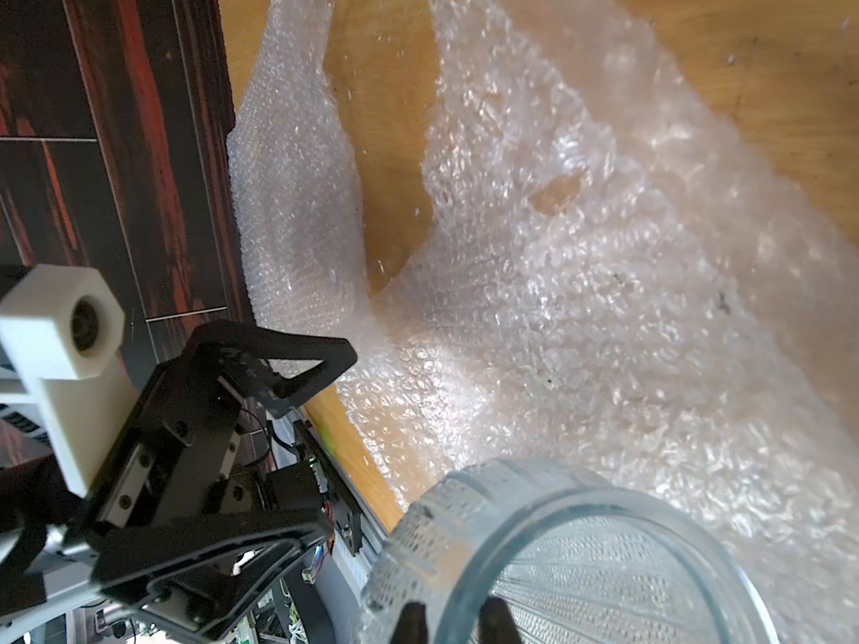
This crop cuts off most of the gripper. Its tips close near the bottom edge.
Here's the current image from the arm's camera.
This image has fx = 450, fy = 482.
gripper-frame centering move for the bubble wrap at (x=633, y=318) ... Right by 6.6 centimeters, then up by 3.2 centimeters
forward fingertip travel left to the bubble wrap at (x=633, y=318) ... 8.7 centimeters
